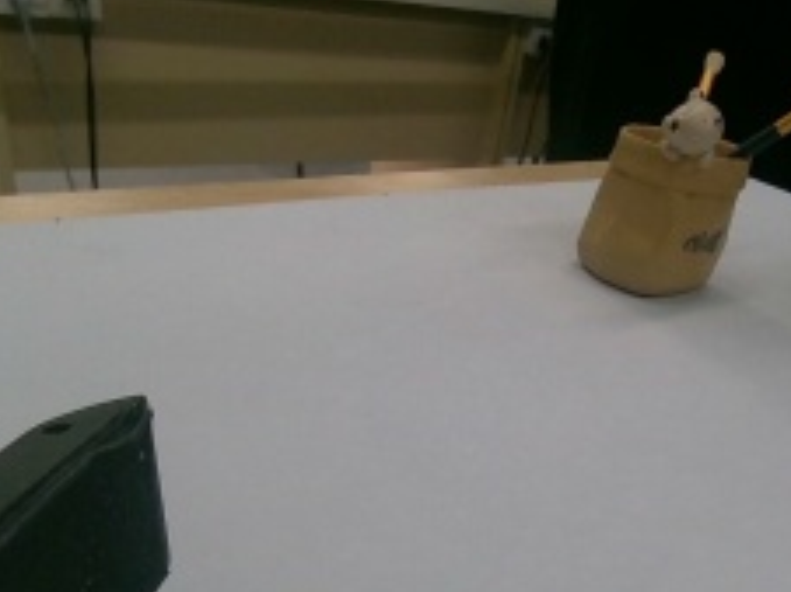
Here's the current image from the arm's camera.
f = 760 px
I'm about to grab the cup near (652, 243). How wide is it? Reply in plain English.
7.3 cm wide.
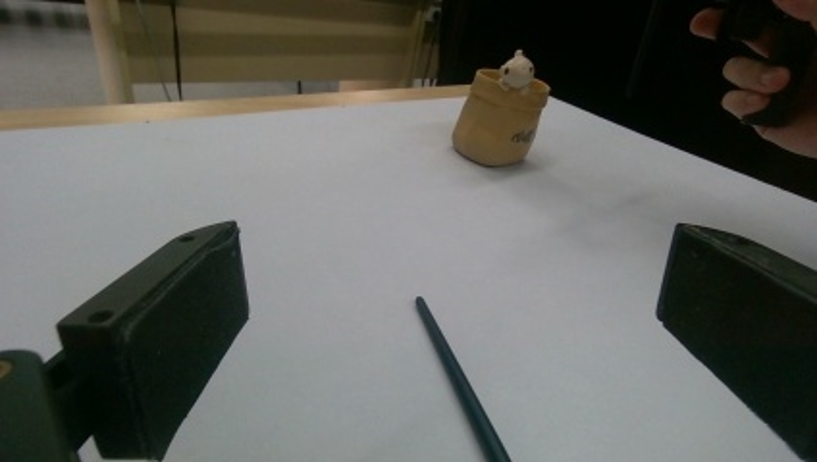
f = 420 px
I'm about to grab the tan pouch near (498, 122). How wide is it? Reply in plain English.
7.3 cm wide.
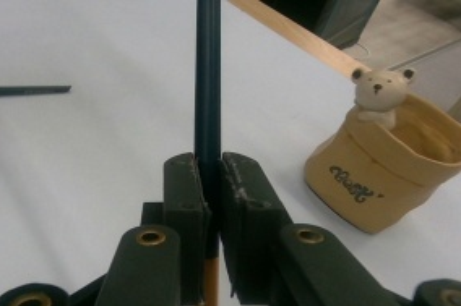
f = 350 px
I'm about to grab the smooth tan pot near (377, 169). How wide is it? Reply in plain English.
9.8 cm wide.
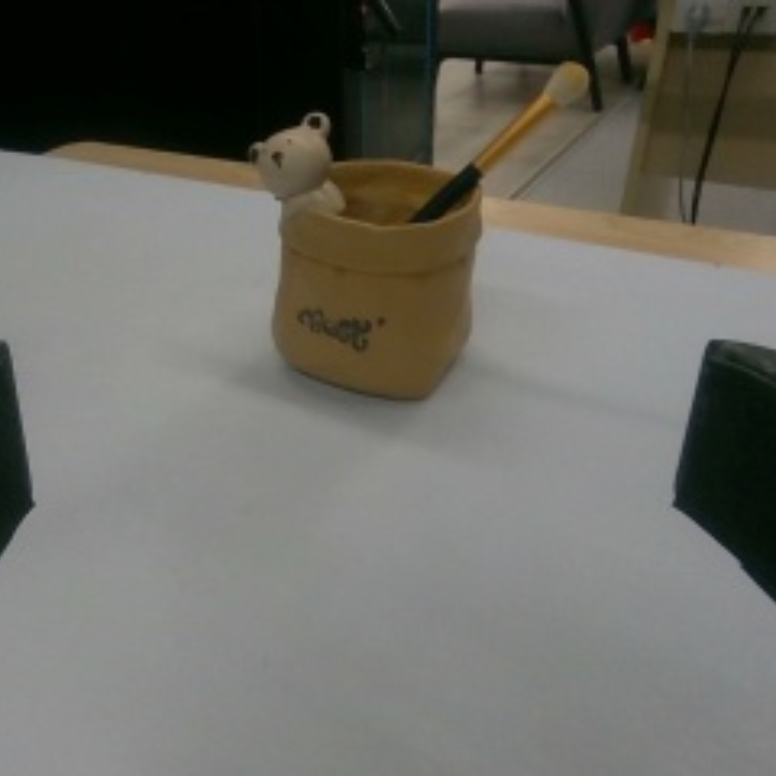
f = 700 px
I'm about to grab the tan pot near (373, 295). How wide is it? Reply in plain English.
7.5 cm wide.
